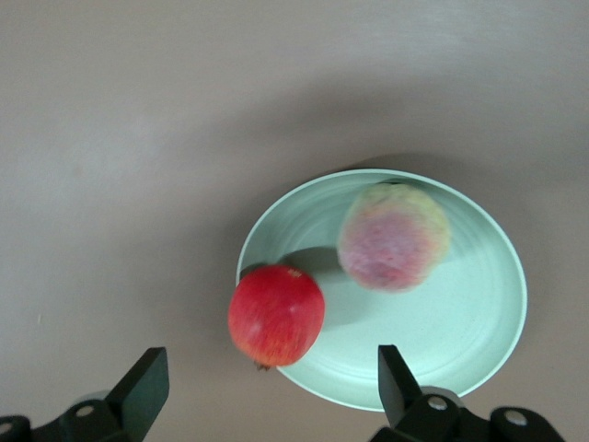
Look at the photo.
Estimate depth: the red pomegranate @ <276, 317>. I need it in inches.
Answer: 10.6 in
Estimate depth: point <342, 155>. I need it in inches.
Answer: 11.0 in
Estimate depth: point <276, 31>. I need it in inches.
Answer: 10.2 in
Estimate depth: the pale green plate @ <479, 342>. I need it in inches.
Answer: 11.6 in
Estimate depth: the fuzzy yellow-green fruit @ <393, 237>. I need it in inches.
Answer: 9.1 in
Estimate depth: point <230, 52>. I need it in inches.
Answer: 10.8 in
